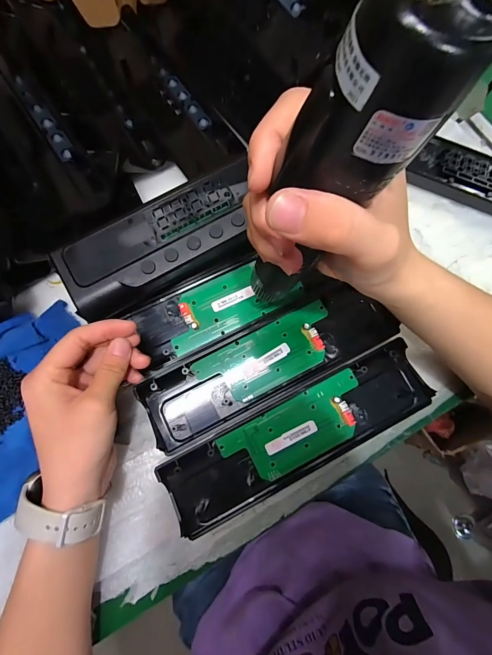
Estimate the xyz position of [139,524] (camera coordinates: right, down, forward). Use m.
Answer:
(-0.091, 0.170, 0.275)

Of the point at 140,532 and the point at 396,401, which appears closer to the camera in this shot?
the point at 140,532

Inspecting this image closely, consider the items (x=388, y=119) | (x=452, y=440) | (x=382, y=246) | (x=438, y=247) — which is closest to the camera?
(x=388, y=119)

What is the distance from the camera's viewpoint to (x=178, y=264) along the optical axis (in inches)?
10.78

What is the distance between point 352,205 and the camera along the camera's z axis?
0.119 metres

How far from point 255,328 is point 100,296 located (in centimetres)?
14.0

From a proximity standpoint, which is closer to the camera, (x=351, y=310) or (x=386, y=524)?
(x=351, y=310)

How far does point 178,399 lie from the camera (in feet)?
0.973

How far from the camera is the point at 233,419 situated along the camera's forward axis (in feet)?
0.953

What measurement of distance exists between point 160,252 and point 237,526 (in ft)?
0.815

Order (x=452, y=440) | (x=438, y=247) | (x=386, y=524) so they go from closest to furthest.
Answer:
(x=438, y=247) < (x=386, y=524) < (x=452, y=440)

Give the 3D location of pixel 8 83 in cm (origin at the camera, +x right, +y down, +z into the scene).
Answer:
(-25.1, -25.8, 33.8)

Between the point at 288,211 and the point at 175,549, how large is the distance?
0.952 ft

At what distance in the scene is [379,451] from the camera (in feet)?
0.979

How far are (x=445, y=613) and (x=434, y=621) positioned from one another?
0.038ft

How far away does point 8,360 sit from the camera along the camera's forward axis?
29.9 cm

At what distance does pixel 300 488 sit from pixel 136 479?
147 mm

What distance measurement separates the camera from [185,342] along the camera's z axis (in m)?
0.302

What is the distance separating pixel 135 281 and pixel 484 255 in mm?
349

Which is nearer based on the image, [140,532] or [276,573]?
[140,532]

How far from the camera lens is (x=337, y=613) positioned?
26.5 cm

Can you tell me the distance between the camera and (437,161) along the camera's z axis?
35.0cm

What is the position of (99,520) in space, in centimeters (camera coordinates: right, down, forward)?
(-10.2, 13.5, 22.2)
